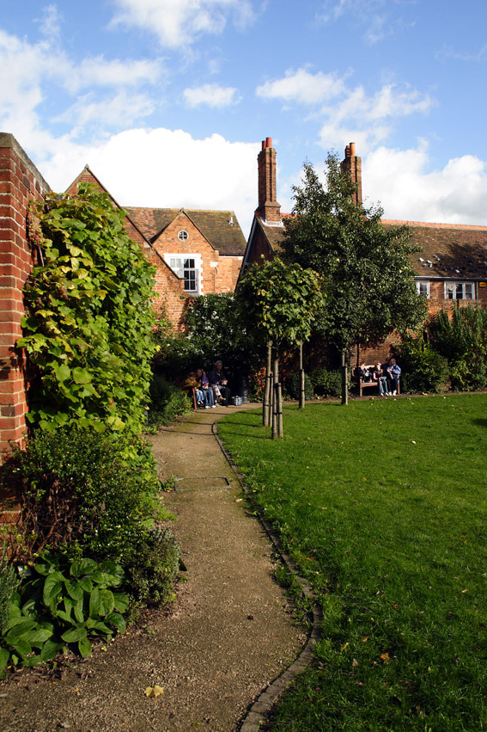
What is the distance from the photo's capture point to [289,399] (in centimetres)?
1788

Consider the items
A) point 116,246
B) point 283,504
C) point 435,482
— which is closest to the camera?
point 116,246

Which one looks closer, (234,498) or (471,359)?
(234,498)

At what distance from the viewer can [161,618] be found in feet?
12.5

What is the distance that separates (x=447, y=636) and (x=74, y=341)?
3477mm

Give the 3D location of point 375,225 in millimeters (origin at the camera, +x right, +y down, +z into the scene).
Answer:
(4870, -5154, 18422)

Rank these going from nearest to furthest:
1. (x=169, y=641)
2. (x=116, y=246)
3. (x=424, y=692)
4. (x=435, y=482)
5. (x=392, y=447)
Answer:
1. (x=424, y=692)
2. (x=169, y=641)
3. (x=116, y=246)
4. (x=435, y=482)
5. (x=392, y=447)

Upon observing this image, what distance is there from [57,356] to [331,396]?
15.5 m

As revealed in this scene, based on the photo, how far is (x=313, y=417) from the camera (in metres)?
13.5

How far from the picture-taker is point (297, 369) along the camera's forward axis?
62.5 feet

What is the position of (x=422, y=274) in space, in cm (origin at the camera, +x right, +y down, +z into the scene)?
(863, -440, 2417)

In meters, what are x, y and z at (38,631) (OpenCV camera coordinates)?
(-1.32, 1.71, 3.22)

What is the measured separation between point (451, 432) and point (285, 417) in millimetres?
4180

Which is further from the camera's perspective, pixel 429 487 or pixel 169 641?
pixel 429 487

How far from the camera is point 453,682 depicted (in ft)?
9.98

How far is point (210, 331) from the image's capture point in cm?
1764

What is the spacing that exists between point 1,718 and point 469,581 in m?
3.67

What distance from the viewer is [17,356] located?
3.65 metres

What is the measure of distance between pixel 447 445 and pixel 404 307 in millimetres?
9855

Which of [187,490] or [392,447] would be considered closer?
[187,490]

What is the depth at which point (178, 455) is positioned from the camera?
902cm

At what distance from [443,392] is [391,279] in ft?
16.4

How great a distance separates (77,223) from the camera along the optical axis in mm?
4301
